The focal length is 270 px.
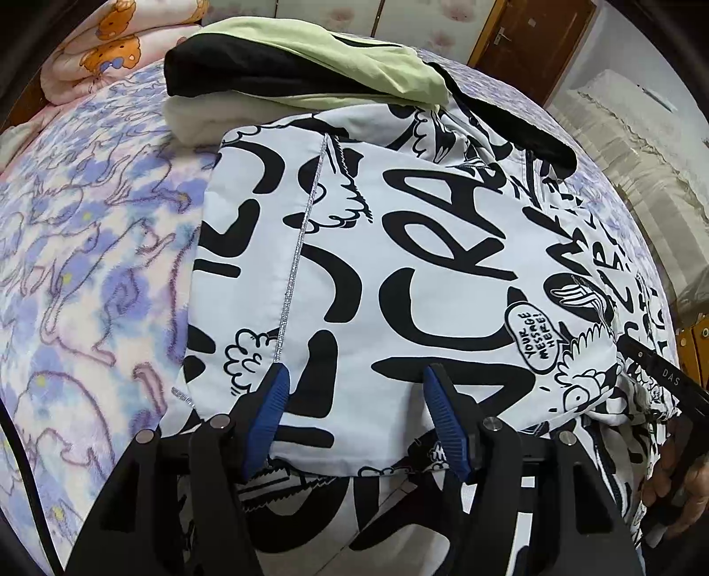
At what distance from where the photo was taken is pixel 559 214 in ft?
0.890

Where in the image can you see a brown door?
(531, 40)

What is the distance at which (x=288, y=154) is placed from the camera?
17.6 cm

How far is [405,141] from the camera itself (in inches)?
8.36

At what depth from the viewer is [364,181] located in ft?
0.610

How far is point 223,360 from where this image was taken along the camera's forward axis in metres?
0.114

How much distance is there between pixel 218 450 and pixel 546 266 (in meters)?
0.251

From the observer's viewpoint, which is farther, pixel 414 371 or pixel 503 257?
pixel 503 257

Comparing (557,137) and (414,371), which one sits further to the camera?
(557,137)

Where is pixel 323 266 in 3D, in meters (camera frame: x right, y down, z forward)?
(-0.016, -0.018, 0.148)

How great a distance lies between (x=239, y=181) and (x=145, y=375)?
0.140 m

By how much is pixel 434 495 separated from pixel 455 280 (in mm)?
129

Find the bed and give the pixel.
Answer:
(89, 247)

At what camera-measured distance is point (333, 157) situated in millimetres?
184

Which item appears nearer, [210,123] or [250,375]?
[250,375]

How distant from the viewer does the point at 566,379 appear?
0.454 ft

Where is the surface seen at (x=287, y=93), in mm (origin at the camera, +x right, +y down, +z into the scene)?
(-55, -175, 177)

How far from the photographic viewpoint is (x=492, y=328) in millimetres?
153

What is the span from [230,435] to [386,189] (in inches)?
7.09
